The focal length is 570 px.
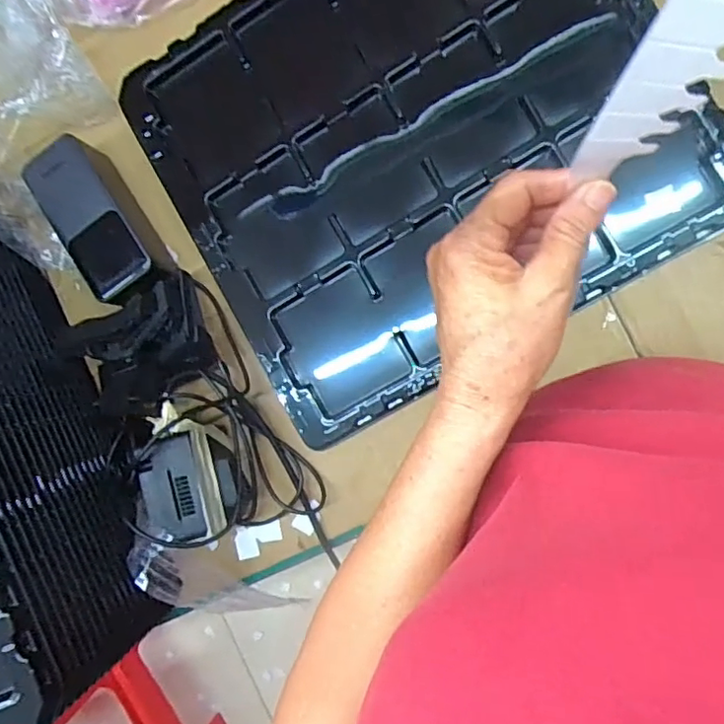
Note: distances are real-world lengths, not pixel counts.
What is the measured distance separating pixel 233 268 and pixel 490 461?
10.91 inches

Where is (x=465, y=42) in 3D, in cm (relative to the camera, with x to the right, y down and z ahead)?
(7.6, -23.5, 42.1)

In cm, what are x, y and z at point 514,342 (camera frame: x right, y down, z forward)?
(6.8, -0.9, 25.6)

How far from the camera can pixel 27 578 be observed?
34.7 cm

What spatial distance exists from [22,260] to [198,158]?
6.44 inches

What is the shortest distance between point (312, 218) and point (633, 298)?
249 mm

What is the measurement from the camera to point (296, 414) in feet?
1.469

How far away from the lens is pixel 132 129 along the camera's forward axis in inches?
18.39

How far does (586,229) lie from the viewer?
26.6cm

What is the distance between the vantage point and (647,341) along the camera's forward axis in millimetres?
426

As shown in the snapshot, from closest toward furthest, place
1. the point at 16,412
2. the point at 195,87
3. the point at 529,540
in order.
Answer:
1. the point at 529,540
2. the point at 16,412
3. the point at 195,87

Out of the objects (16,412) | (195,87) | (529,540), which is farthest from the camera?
(195,87)

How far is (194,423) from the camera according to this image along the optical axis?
42.4cm

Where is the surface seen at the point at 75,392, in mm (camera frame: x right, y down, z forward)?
(-225, 24, 448)

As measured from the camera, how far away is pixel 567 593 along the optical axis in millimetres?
165

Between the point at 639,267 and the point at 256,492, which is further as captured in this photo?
the point at 256,492

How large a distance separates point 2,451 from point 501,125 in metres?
0.410

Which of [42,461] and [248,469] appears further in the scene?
[248,469]

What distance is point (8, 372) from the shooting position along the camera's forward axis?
396mm

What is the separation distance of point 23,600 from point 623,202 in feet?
1.543

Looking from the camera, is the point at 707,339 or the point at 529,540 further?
the point at 707,339

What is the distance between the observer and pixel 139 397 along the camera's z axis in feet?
1.346

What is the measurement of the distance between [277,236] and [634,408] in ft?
0.957
